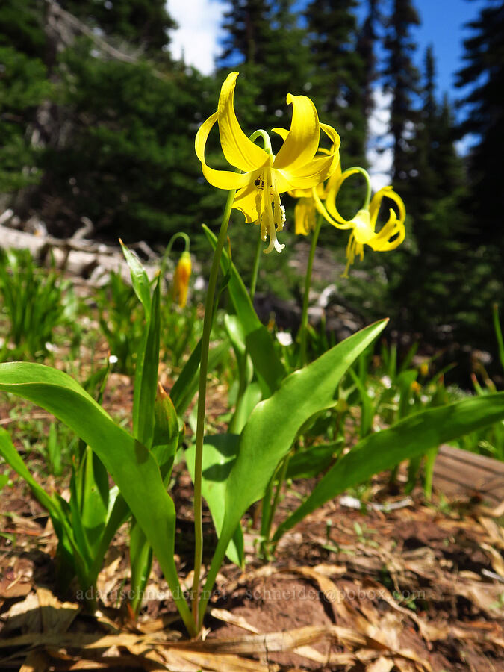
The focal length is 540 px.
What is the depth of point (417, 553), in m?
0.372
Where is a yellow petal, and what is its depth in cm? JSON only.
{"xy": [235, 134], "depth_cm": 19.4}
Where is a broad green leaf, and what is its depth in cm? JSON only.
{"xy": [282, 429], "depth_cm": 26.3}
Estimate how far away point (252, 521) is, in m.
0.377
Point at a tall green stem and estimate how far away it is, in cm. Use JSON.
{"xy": [201, 408], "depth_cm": 22.5}
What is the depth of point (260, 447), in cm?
26.3
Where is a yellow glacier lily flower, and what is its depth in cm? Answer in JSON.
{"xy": [265, 163], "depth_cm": 20.3}
